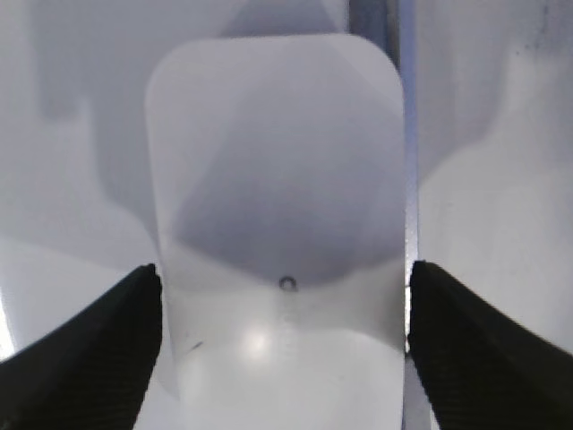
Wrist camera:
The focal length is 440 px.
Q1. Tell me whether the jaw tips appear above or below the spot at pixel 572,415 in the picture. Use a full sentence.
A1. In the picture, the jaw tips are above the spot at pixel 572,415.

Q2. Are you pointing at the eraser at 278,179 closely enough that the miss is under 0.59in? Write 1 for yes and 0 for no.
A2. 0

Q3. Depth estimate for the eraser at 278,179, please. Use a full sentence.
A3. The eraser at 278,179 appears at a camera distance of 4.4in.

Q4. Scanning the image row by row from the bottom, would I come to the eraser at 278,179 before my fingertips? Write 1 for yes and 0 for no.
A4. 0.

